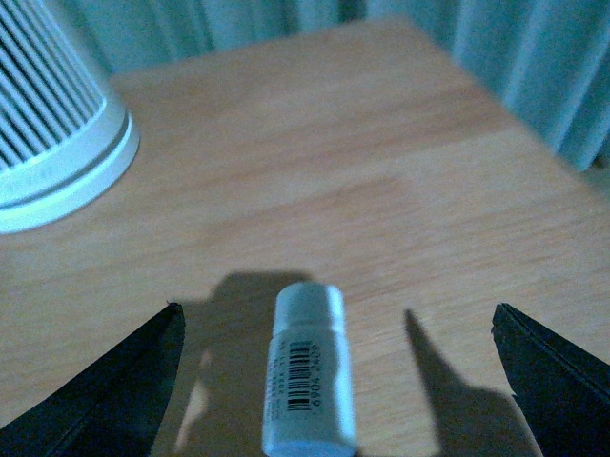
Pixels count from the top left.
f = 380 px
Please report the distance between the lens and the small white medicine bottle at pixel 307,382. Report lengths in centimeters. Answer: The small white medicine bottle at pixel 307,382 sits about 10.6 cm away.
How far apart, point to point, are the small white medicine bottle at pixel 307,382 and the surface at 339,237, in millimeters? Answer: Somewhere around 91 mm.
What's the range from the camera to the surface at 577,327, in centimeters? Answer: It's about 14.6 cm away.
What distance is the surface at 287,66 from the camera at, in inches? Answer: Close to 12.1 in.
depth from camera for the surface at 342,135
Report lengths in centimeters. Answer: 24.0 cm or so.
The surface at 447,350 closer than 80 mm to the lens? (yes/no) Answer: No
